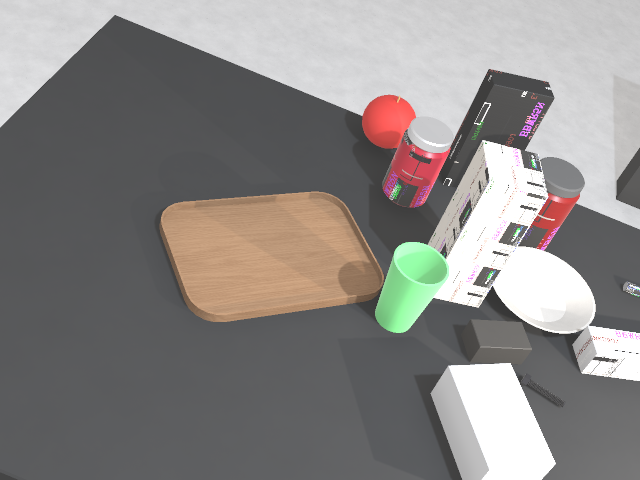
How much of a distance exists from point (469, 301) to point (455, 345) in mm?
71

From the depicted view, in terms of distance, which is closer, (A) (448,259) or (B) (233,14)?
(A) (448,259)

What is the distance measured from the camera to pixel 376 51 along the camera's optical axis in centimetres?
290.9

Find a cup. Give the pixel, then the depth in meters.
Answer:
(407,292), 0.937 meters

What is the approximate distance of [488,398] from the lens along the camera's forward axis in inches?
35.14

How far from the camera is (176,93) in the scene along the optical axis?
1192 mm

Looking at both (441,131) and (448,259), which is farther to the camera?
(441,131)

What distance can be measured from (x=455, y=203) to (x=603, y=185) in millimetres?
1866

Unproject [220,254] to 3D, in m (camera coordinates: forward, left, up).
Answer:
(1.001, 0.116, -0.017)

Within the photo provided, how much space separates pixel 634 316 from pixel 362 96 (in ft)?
5.53

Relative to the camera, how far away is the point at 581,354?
3.402 ft

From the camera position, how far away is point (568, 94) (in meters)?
3.06

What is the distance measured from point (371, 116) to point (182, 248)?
0.36m

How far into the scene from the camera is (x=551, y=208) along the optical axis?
1090mm

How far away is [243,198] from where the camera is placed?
1.06 metres

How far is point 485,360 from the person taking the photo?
1.00m

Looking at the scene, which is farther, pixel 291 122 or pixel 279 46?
pixel 279 46

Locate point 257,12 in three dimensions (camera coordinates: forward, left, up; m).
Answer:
(2.873, 0.210, 0.763)
